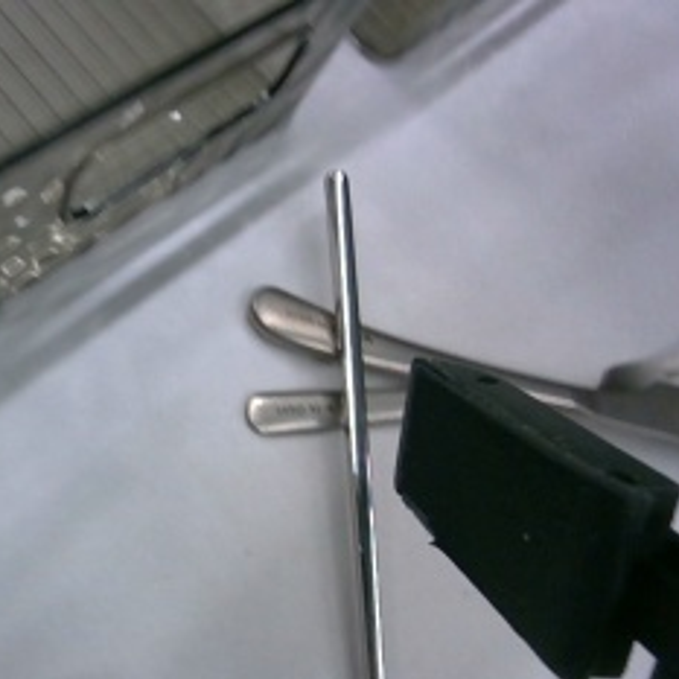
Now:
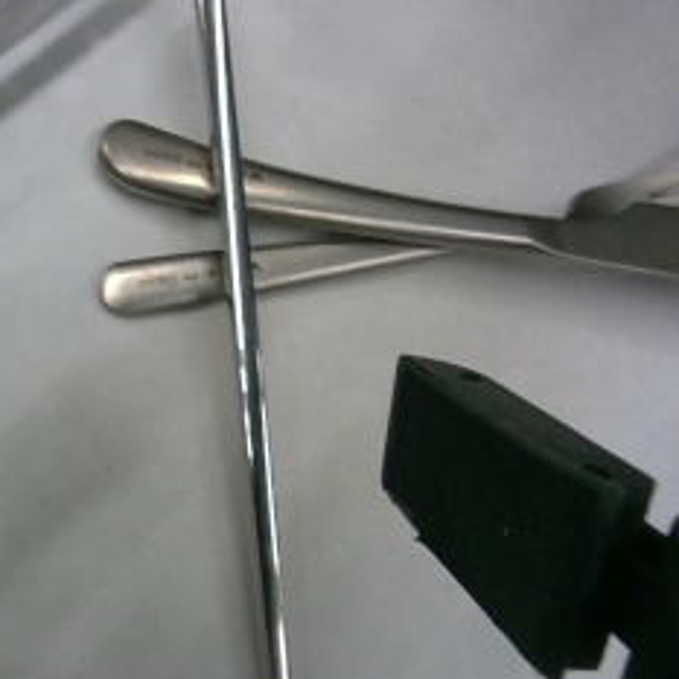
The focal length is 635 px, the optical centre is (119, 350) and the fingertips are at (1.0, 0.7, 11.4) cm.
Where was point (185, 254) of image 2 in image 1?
[310, 391]
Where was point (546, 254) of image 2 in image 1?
[587, 416]
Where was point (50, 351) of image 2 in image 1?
[208, 456]
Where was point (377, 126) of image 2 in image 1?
[454, 304]
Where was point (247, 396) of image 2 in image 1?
[357, 504]
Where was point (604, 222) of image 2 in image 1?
[631, 394]
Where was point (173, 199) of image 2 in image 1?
[302, 349]
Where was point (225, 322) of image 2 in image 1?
[342, 445]
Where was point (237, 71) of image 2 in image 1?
[357, 252]
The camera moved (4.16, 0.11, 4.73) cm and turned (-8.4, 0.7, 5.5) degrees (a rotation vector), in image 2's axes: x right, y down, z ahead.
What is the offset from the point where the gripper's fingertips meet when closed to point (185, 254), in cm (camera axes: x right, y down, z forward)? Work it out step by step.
In image 1: (310, 391)
Lens distortion: small
Without the rotation = (310, 391) rotated by (8.4, -0.7, -5.5) degrees = (301, 280)
Parallax in x = 301 - 185 = 116 px
Pixels from centre = 301 - 119 = 182 px
Depth = (focal length * move right - pixels from centre * move ahead) / parallax = (635 * 4.16 - 182 * 4.73) / 116 = (2641.6 - 860.86) / 116 = 1780.74 / 116 = 15.4 cm
Right of the camera = (x - centre x) * depth / focal length = (185 - 119) * 15.4 / 635 = 1.6 cm
Down from the camera = (y - centre y) * depth / focal length = (254 - 350) * 15.4 / 635 = -2.3 cm
From the fingertips = (right, down, depth) - fingertips = (1.6, -2.3, 15.4) - (1.0, 0.7, 11.4) = (0.6, -3.0, 4.0) cm
Between the fingers? no
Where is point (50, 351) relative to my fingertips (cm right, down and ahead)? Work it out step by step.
In image 1: (208, 456)
Lens distortion: small
Without the rotation = (208, 456) rotated by (8.4, -0.7, -5.5) degrees = (204, 354)
Parallax in x = 204 - 50 = 154 px
Pixels from centre = 204 - 119 = 85 px
Depth = (focal length * move right - pixels from centre * move ahead) / parallax = (635 * 4.16 - 85 * 4.73) / 154 = (2641.6 - 402.05) / 154 = 2239.55 / 154 = 14.5 cm
Right of the camera = (x - centre x) * depth / focal length = (50 - 119) * 14.5 / 635 = -1.6 cm
Down from the camera = (y - centre y) * depth / focal length = (351 - 350) * 14.5 / 635 = 0.0 cm
From the fingertips = (right, down, depth) - fingertips = (-1.6, 0.0, 14.5) - (1.0, 0.7, 11.4) = (-2.6, -0.7, 3.1) cm
Between the fingers? no
